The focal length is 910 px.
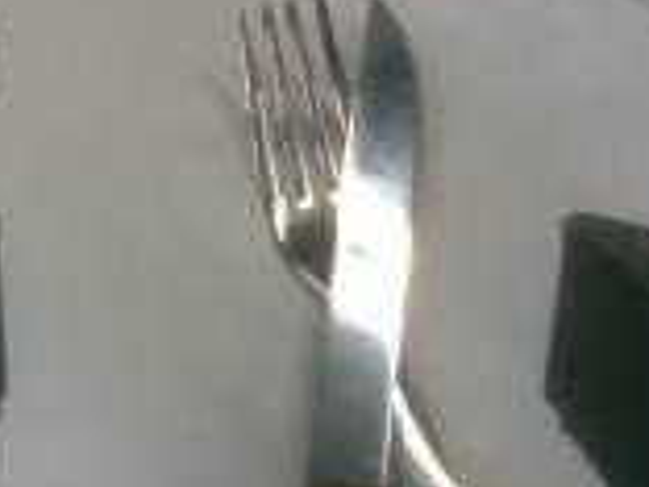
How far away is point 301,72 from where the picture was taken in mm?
204

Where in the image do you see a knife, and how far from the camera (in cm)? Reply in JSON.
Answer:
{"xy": [364, 272], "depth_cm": 17.3}

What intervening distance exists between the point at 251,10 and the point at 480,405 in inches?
4.11

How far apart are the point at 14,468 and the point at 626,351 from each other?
11.3cm

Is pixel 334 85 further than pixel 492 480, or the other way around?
pixel 334 85

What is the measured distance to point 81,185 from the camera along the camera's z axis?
18.8 cm

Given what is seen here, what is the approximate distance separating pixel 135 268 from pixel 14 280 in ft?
0.081

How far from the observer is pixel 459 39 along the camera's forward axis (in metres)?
0.210

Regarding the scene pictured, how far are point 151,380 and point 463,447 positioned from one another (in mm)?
58

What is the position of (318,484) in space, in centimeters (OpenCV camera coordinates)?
(-0.2, 4.0, 15.3)

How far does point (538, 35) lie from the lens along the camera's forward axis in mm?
211

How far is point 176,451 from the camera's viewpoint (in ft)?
0.535

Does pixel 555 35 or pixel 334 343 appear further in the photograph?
pixel 555 35

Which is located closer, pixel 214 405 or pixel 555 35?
pixel 214 405

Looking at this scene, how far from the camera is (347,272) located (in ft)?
0.567

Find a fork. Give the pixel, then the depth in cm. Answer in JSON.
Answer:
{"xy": [284, 126], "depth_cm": 19.6}

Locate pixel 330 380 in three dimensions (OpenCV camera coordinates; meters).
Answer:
(0.000, 0.024, 0.163)

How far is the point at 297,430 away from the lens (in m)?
0.166

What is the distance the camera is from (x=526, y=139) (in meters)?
0.198
